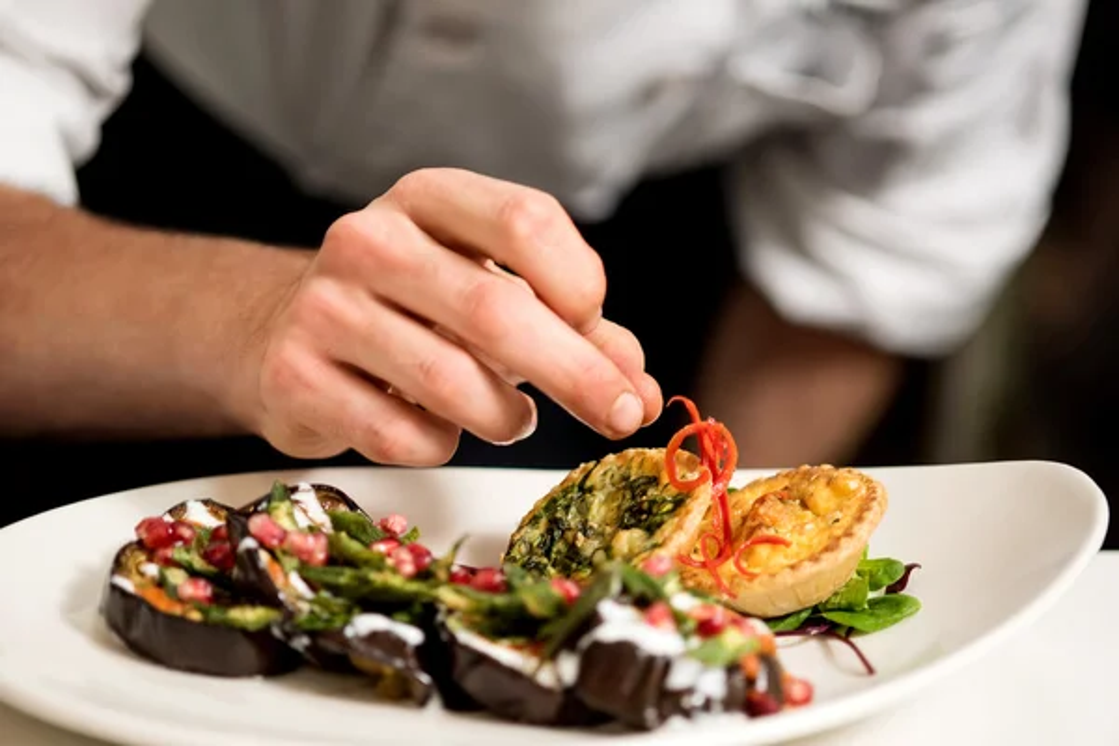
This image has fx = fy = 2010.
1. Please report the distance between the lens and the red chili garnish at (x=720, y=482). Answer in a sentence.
I'd say 574 mm.
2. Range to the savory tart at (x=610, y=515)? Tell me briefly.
Roughly 583 mm.
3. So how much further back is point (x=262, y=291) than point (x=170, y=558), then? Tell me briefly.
140 mm.
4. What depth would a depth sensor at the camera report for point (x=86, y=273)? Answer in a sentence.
That's 726 mm.
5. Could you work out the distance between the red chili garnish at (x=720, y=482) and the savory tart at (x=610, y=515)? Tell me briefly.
34 mm or so.
